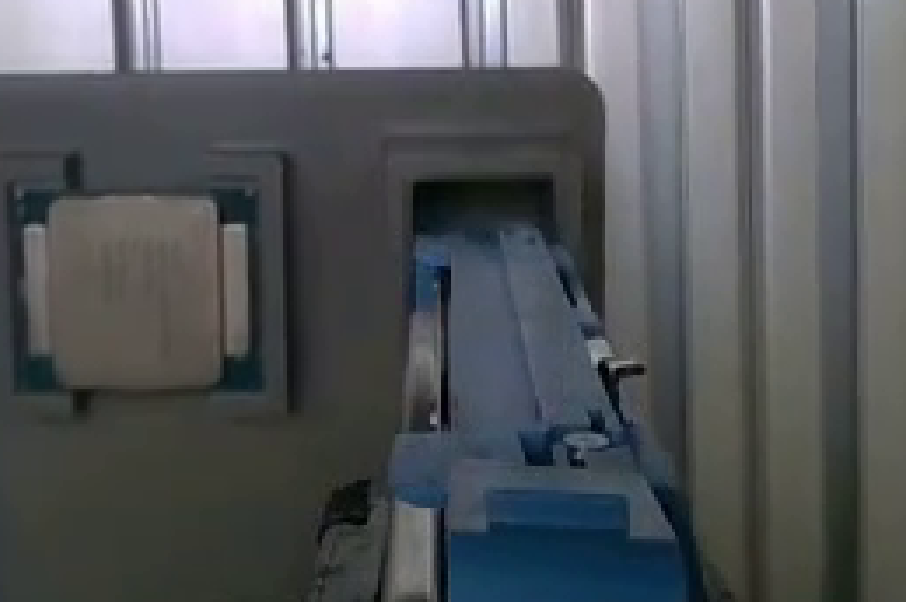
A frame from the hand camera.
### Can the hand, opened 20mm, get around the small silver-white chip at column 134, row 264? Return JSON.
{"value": false}

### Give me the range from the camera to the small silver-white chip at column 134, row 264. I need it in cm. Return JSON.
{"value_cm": 29.5}

